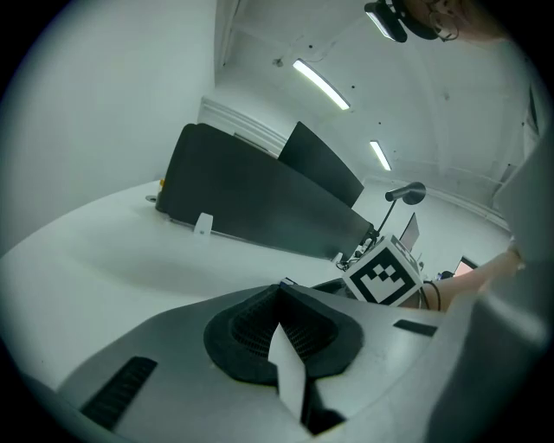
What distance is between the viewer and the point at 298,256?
18.39 inches

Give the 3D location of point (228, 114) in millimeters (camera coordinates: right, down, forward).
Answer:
(-1048, -2211, 2189)

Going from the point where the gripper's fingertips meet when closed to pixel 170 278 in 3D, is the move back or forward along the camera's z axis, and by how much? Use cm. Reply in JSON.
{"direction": "forward", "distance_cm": 4.6}

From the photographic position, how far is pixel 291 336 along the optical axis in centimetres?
8.3

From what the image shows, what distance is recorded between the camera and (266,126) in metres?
2.392

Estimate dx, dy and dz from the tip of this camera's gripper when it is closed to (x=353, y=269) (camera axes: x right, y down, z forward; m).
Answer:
(0.074, 0.000, 0.015)

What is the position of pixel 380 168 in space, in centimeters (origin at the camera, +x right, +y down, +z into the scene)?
(342.4, -174.3, 354.9)

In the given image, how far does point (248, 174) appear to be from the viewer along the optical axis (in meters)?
0.304

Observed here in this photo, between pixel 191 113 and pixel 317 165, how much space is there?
266.5cm

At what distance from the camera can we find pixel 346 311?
0.201ft

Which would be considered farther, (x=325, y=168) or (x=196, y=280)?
(x=325, y=168)

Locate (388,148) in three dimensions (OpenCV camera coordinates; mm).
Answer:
(2937, -1922, 2606)

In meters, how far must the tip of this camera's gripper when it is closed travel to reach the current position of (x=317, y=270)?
0.363

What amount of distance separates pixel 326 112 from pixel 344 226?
3.477 meters

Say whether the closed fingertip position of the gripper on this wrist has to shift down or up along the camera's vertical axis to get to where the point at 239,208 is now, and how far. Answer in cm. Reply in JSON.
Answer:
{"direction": "up", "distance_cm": 8.2}

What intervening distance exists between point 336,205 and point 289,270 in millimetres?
286

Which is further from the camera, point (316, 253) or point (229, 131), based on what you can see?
point (229, 131)

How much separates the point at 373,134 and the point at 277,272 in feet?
12.944

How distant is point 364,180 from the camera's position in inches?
155.67

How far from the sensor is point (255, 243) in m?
0.408

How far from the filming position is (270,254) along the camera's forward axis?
38.5 cm

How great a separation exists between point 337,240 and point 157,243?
1.966 feet

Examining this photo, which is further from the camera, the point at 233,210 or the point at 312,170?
the point at 312,170

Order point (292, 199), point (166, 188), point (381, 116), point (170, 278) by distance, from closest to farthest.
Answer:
point (170, 278) → point (166, 188) → point (292, 199) → point (381, 116)

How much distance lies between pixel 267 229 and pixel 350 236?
41.7 centimetres

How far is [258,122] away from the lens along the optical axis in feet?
7.563

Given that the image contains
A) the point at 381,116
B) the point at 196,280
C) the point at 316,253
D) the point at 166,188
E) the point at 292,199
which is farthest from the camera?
the point at 381,116
